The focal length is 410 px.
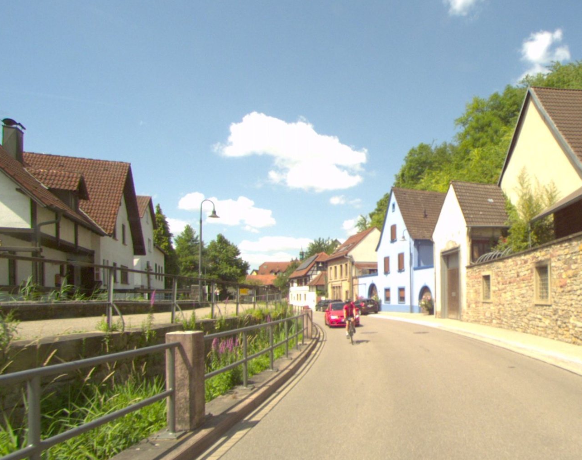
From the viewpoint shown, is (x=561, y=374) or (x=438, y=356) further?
(x=438, y=356)

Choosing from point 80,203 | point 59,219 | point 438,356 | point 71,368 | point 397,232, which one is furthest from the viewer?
point 397,232

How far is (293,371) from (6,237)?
45.6 feet

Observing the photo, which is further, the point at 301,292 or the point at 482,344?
the point at 301,292

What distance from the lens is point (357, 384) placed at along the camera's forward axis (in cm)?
769

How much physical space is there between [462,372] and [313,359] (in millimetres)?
4917

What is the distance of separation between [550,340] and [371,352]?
17.9 feet

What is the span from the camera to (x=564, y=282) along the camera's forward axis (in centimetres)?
966

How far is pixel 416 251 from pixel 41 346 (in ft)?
98.7

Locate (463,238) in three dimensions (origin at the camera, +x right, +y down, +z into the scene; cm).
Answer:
(923, 24, 2092)

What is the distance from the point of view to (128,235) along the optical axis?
32903 mm

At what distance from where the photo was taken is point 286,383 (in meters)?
8.24

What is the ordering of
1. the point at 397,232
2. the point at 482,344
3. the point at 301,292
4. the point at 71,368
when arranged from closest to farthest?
the point at 71,368, the point at 482,344, the point at 397,232, the point at 301,292

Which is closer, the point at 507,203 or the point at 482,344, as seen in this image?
the point at 482,344

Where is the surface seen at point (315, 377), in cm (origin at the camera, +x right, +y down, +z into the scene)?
(54, 317, 880)

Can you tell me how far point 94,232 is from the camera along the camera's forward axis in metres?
22.9

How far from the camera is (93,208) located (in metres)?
26.8

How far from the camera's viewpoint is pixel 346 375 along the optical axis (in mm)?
8693

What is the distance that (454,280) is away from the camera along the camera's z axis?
23.1 metres

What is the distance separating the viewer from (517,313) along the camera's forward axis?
13.3m

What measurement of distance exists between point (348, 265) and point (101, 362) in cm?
4747

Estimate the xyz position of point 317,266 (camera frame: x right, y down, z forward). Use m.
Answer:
(4.89, 5.93, 70.14)

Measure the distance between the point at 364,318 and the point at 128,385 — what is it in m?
27.1
